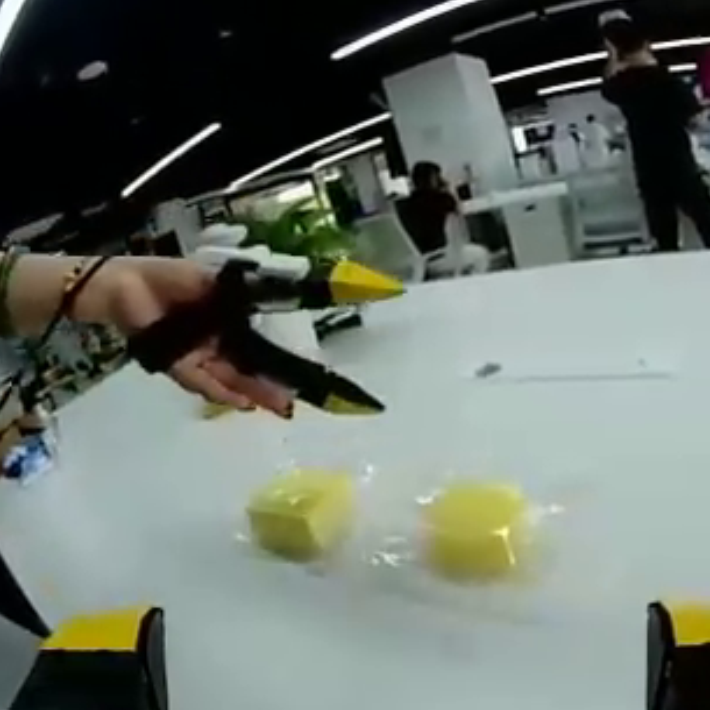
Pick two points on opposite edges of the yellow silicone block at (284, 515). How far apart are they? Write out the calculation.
Actual size ≈ 10.2 cm
Edge pixels: (247, 515), (352, 515)
Apparent size = 352 - 247 = 105 px
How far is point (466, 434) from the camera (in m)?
0.551
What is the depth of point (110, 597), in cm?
43.7
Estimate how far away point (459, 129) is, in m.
4.902
